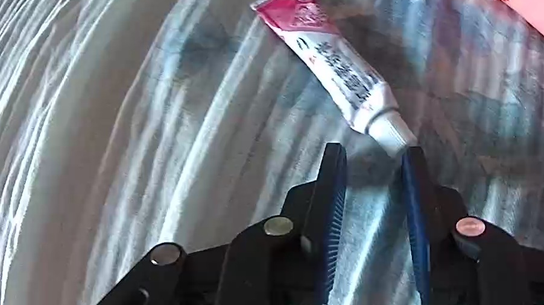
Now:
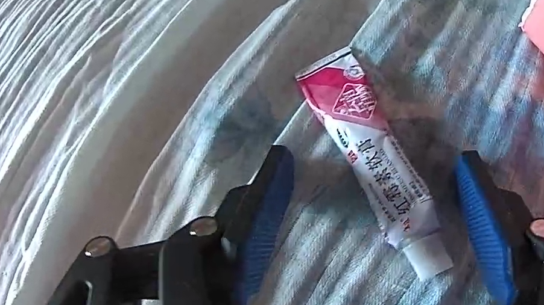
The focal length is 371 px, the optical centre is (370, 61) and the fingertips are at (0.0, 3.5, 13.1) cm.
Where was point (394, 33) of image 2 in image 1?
out of view
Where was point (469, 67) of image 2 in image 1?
out of view
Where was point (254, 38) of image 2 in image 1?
out of view
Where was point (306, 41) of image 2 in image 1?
out of view
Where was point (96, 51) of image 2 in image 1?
[59, 20]
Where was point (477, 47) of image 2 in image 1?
out of view
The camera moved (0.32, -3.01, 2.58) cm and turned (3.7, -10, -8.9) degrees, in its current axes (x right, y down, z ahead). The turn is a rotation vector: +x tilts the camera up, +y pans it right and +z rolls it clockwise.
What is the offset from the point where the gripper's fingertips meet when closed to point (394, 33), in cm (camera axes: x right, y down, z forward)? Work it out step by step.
Match in image 1: out of view, so can't triangulate
Estimated depth ≈ 15.5 cm
Right of the camera = (x − centre x) × depth ÷ focal length = (394 − 370) × 15.5 ÷ 371 = 1.0 cm
Down from the camera = (y − centre y) × depth ÷ focal length = (33 − 61) × 15.5 ÷ 371 = -1.2 cm
Offset = (right, down, depth) − fingertips = (1.0, -1.2, 15.5) − (0.0, 3.5, 13.1) = (1.0, -4.7, 2.4) cm
If I closed now, would that point be between the fingertips? no
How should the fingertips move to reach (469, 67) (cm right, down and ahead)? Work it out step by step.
Match in image 1: out of view, so can't triangulate
Estimated depth ≈ 14.7 cm
Right of the camera = (x − centre x) × depth ÷ focal length = (469 − 370) × 14.7 ÷ 371 = 3.9 cm
Down from the camera = (y − centre y) × depth ÷ focal length = (67 − 61) × 14.7 ÷ 371 = 0.2 cm
Offset = (right, down, depth) − fingertips = (3.9, 0.2, 14.7) − (0.0, 3.5, 13.1) = (3.9, -3.3, 1.6) cm
If I closed now, would that point be between the fingertips? no
